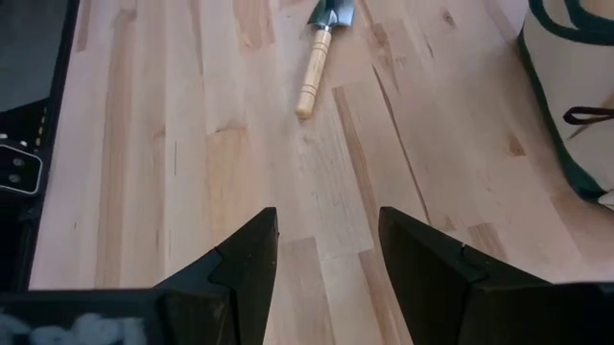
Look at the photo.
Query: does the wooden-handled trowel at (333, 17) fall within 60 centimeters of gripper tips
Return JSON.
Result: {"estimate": true}
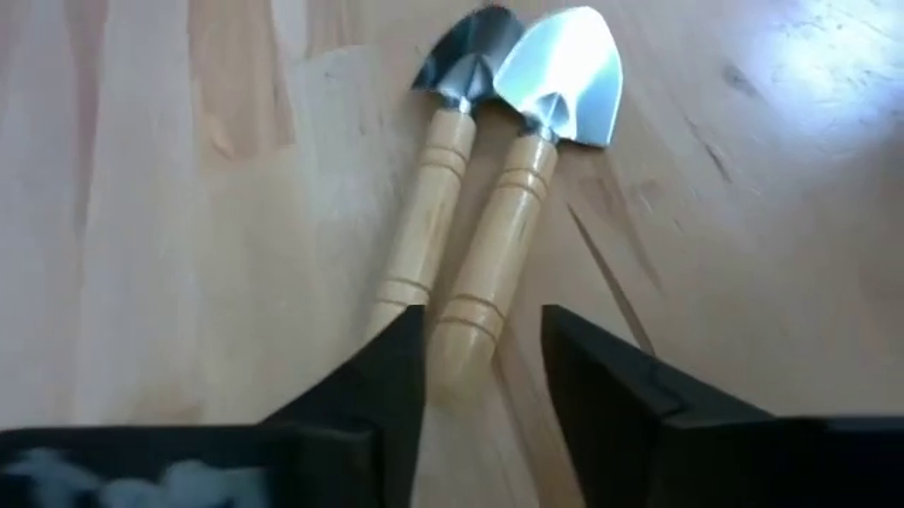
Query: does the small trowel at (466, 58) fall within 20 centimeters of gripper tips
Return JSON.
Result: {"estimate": true}
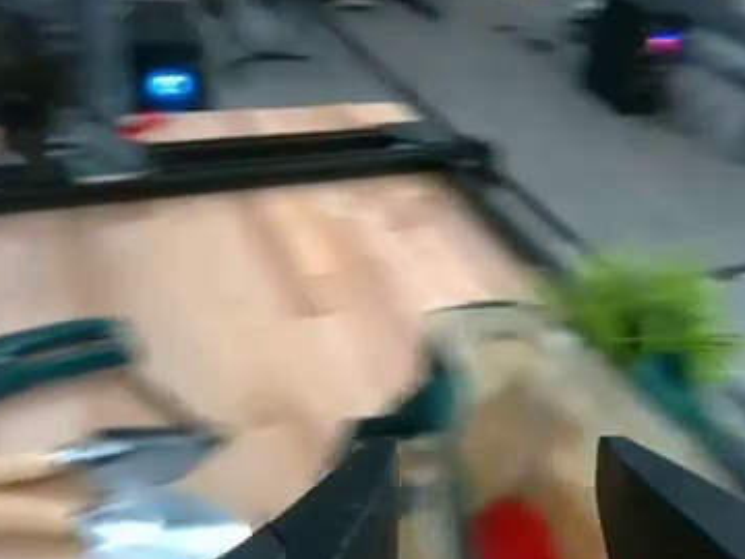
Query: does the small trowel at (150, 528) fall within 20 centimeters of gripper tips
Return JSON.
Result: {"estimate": false}
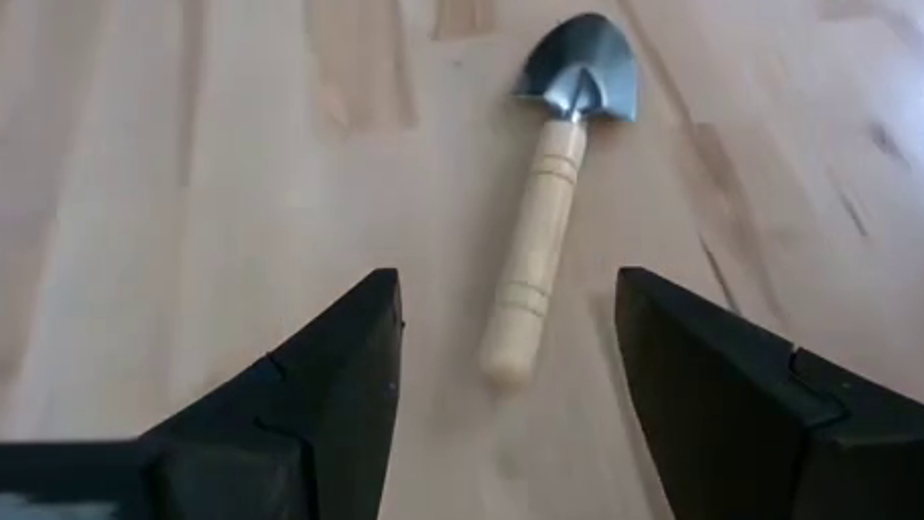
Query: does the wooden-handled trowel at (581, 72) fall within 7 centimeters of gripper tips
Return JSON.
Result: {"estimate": false}
